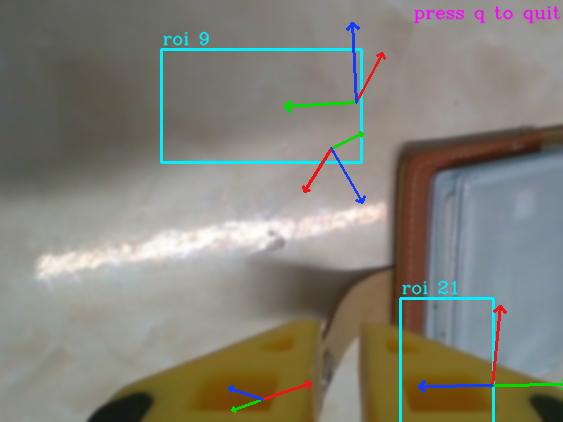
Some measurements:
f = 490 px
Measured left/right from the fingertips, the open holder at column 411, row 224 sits two centimetres right.
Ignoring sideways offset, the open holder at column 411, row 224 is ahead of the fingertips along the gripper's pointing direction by seven centimetres.
